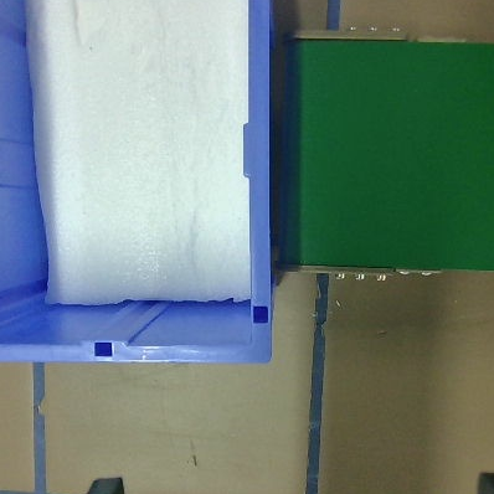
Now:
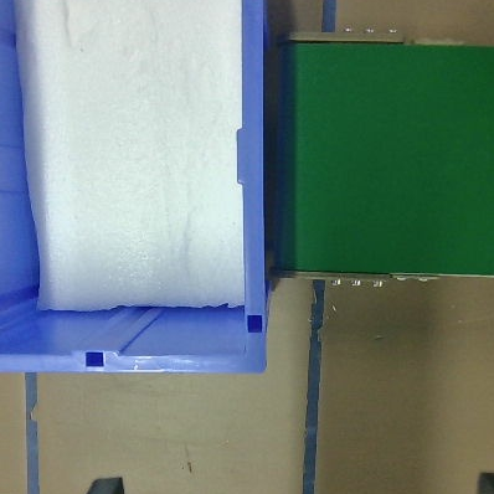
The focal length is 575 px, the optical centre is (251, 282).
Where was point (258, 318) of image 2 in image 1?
[264, 309]
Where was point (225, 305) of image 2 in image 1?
[230, 300]
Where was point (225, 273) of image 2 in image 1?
[231, 267]
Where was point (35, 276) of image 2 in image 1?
[44, 270]
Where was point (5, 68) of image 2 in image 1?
[16, 66]
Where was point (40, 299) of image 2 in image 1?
[48, 293]
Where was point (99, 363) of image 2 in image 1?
[108, 352]
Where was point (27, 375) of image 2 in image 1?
[36, 366]
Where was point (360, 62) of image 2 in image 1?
[364, 60]
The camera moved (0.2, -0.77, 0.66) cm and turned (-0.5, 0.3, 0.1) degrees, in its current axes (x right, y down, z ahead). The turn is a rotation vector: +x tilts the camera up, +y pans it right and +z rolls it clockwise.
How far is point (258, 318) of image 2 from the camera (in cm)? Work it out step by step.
Match in image 1: (264, 309)
Lens distortion: small
With the camera's turn undone = (264, 309) rotated by (0.5, -0.3, -0.1) degrees = (261, 304)
Shift in y = 304 - 318 = -14 px
Pixels from centre = 304 - 282 = 22 px
Depth = (focal length · move down - pixels from centre · move ahead) / shift = (575 · (-0.77) - 22 · 0.66) / (-14) = (-442.75 - 14.52) / (-14) = -457.27 / (-14) = 32.7 cm
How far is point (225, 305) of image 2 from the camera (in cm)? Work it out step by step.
Match in image 1: (230, 300)
Lens distortion: small
With the camera's turn undone = (230, 300) rotated by (0.5, -0.3, -0.1) degrees = (227, 295)
Shift in y = 295 - 305 = -10 px
Pixels from centre = 295 - 282 = 13 px
Depth = (focal length · move down - pixels from centre · move ahead) / shift = (575 · (-0.77) - 13 · 0.66) / (-10) = (-442.75 - 8.58) / (-10) = -451.33 / (-10) = 45.1 cm
